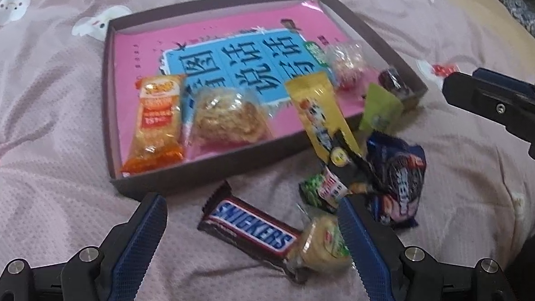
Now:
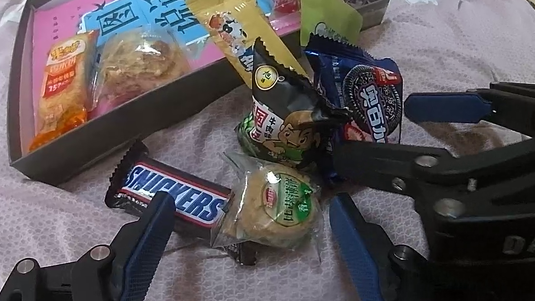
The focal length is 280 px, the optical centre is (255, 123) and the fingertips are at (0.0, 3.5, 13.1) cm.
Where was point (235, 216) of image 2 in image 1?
[303, 248]
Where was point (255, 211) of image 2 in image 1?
[317, 246]
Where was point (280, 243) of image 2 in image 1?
[327, 270]
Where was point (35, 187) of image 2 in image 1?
[129, 202]
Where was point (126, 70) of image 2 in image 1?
[221, 122]
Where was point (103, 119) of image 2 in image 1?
[203, 161]
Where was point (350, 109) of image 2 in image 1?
[389, 184]
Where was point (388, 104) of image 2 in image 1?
[413, 182]
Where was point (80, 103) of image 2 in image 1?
[177, 140]
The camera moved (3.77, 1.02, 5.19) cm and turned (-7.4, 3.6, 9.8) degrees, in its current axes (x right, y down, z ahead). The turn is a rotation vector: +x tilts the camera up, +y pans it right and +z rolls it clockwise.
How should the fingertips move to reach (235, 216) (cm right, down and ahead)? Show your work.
In image 1: (303, 248)
Lens distortion: too large to triangulate
Depth by eye: about 11.7 cm
Right of the camera = (x - centre x) * depth / focal length = (235 - 255) * 11.7 / 280 = -0.8 cm
Down from the camera = (y - centre y) * depth / focal length = (216 - 123) * 11.7 / 280 = 3.9 cm
From the fingertips = (right, down, depth) - fingertips = (-0.8, 3.9, 11.7) - (0.0, 3.5, 13.1) = (-0.8, 0.4, -1.4) cm
If I closed now, would that point be between the fingertips? yes
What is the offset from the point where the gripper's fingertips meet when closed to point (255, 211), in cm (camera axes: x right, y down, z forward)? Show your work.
In image 1: (317, 246)
Lens distortion: too large to triangulate
Depth by eye: about 11.1 cm
Right of the camera = (x - centre x) * depth / focal length = (255 - 255) * 11.1 / 280 = 0.0 cm
Down from the camera = (y - centre y) * depth / focal length = (211 - 123) * 11.1 / 280 = 3.5 cm
From the fingertips = (right, down, depth) - fingertips = (0.0, 3.5, 11.1) - (0.0, 3.5, 13.1) = (0.0, 0.0, -2.0) cm
If I closed now, would that point be between the fingertips? yes
